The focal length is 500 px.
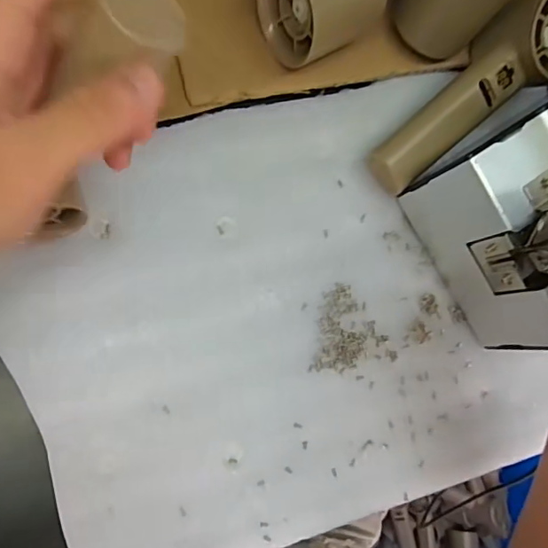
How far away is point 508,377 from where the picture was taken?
0.37 meters

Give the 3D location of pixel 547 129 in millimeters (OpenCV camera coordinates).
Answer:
(147, -77, 308)

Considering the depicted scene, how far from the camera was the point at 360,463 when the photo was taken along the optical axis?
33.2 cm

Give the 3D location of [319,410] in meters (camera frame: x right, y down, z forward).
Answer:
(0.030, 0.091, 0.328)

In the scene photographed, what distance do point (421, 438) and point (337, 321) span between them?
102 mm

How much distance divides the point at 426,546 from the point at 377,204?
35.68 inches

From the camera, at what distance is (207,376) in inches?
12.31

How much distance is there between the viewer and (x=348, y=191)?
0.35m

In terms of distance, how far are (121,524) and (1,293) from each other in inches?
6.15

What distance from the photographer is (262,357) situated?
1.057 feet

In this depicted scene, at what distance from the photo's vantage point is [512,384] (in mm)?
371

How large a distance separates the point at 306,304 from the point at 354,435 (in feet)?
0.31

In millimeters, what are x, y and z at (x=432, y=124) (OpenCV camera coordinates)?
(97, -91, 345)

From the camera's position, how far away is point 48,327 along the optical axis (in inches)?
11.14

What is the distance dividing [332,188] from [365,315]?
8.7 cm

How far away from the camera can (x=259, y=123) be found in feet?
1.12

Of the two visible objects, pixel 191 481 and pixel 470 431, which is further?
pixel 470 431

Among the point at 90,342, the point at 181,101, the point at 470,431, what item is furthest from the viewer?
the point at 470,431

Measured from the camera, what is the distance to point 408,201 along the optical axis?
362mm

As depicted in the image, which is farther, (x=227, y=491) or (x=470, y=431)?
(x=470, y=431)

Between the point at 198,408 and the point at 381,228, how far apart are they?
0.17 metres

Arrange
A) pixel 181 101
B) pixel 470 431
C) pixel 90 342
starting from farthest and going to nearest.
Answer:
pixel 470 431, pixel 181 101, pixel 90 342

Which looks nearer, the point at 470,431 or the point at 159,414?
the point at 159,414
